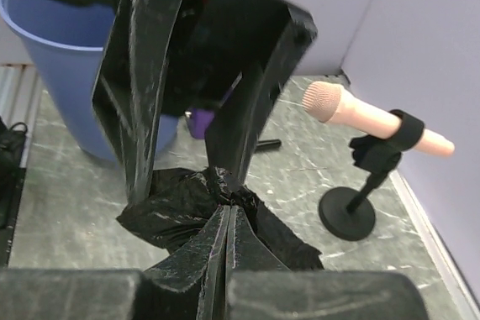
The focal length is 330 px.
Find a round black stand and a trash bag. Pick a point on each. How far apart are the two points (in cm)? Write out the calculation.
Round black stand: pixel (349, 225), depth ≈ 60.2 cm
Trash bag: pixel (184, 196), depth ≈ 15.4 cm
Difference in the image plane ≈ 23.7 cm
Depth difference = 60.2 - 15.4 = 44.8 cm
Distance = √(difference in the image plane² + depth difference²) = √(23.7² + 44.8²) = 50.7 cm
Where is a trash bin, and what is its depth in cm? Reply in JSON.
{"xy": [63, 36], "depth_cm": 53.2}
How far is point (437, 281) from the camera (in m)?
0.580
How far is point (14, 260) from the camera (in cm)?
49.5
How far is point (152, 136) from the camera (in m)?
0.162
